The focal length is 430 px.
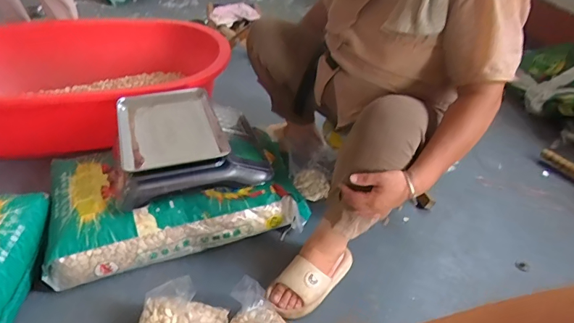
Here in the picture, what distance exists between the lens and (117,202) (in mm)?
961

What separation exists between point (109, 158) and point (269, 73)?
47.7 cm

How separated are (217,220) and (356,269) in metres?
0.35

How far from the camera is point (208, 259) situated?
1.01 metres

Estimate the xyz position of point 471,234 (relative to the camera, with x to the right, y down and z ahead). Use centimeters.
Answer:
(49.2, 19.4, 113.4)

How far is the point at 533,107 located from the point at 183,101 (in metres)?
1.29

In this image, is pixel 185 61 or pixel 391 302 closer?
pixel 391 302

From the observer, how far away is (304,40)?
1.18m

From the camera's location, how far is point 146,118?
1077 millimetres

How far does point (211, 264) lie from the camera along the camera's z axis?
1.00 m

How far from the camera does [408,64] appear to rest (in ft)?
2.89

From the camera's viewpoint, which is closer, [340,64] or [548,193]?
[340,64]

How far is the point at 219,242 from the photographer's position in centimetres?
102.5

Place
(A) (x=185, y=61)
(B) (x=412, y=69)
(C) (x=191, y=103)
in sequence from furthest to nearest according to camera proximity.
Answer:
1. (A) (x=185, y=61)
2. (C) (x=191, y=103)
3. (B) (x=412, y=69)

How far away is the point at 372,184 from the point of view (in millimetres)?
772

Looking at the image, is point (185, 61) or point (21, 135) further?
point (185, 61)

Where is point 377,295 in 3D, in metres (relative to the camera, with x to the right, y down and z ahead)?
(0.207, 0.306, 0.968)

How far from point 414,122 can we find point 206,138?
472 millimetres

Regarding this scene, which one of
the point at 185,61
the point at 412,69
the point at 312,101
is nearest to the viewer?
the point at 412,69

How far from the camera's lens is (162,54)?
164.5cm

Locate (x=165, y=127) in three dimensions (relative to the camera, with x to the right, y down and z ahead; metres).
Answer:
(-0.299, -0.085, 1.048)

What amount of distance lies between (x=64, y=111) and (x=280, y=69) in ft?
2.05

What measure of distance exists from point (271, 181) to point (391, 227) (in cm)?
35.9
